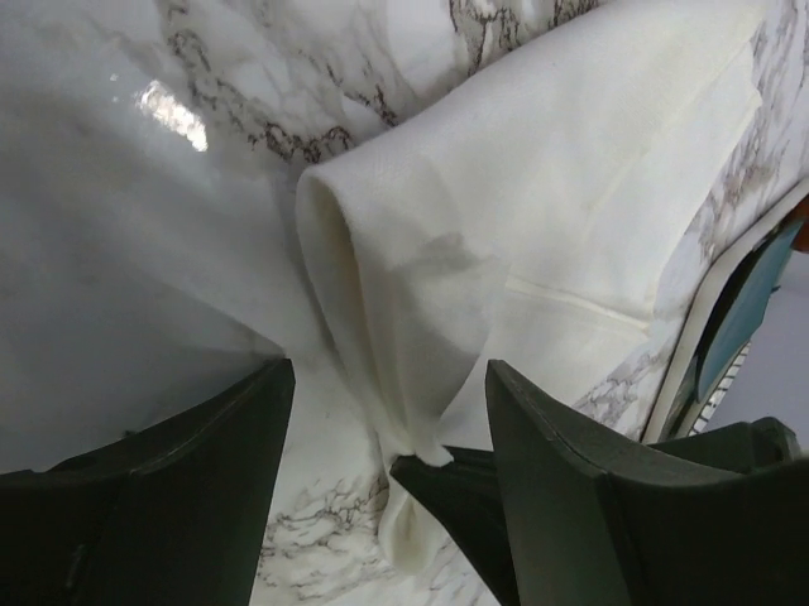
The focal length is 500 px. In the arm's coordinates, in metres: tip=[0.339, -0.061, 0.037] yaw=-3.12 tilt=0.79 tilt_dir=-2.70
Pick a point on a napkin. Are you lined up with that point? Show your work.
Napkin: pixel (569, 190)
Where the gripper would land if lowered vertically: (354, 348)
Gap right in the picture: about 0.106 m
Gap up in the picture: about 0.029 m
Picture right, in the arm's axes = (cos(yaw), sin(yaw)) = (cos(-3.12), sin(-3.12)) = (-1.000, -0.022)
Picture up, in the arm's axes = (-sin(yaw), cos(yaw)) = (0.022, -1.000)
Move = gap right * picture right + gap up * picture up = 0.106 * (-1.000, -0.022) + 0.029 * (0.022, -1.000) = (-0.105, -0.031) m
New position = tip + move = (0.339, -0.061) + (-0.105, -0.031) = (0.234, -0.092) m
Length of the move = sqrt((-0.105)^2 + (-0.031)^2) = 0.109 m
Lined up (within 0.02 m)? 0.109 >= 0.02, so no
